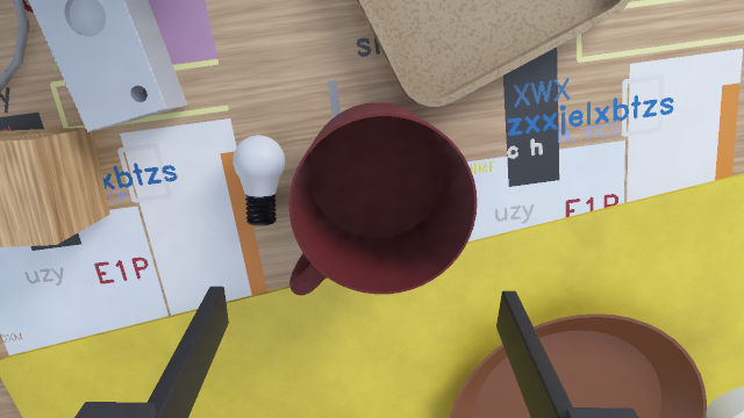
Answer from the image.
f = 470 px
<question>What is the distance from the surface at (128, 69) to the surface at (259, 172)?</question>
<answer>0.078 metres</answer>
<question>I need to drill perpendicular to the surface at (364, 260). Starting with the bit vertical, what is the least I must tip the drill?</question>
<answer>90 degrees</answer>
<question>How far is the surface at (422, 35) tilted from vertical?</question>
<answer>90 degrees</answer>
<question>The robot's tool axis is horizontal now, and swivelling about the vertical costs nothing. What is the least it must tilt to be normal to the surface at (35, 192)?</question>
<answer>90 degrees</answer>
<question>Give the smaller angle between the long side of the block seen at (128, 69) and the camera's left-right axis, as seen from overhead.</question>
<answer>75 degrees</answer>
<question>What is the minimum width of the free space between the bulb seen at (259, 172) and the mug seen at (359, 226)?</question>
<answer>0.011 metres</answer>
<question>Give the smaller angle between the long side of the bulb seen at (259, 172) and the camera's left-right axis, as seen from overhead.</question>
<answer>88 degrees</answer>
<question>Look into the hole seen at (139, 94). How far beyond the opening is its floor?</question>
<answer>0.014 metres</answer>
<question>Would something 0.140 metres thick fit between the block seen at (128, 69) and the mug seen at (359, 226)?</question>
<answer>no</answer>
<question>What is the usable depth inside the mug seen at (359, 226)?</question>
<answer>0.072 metres</answer>
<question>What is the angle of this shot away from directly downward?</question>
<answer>16 degrees</answer>
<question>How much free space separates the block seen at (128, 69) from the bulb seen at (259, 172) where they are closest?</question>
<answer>0.036 metres</answer>
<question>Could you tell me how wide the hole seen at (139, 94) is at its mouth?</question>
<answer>0.008 metres</answer>
